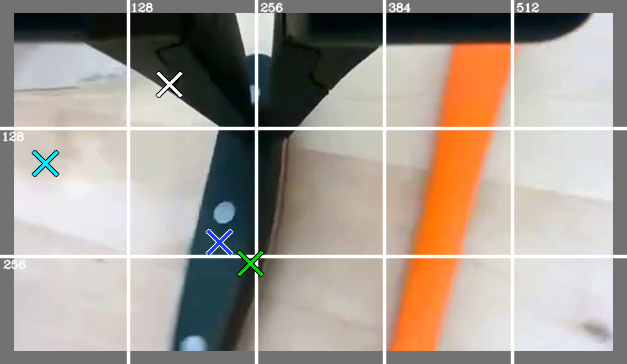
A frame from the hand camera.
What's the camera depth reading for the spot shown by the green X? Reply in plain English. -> About 10.5 centimeters from the camera.
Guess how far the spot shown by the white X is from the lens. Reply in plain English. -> Roughly 7.1 centimeters from the viewpoint.
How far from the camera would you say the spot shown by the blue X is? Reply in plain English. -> Its depth is about 10.6 centimeters.
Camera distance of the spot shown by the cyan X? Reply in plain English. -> It's 14.0 centimeters away.
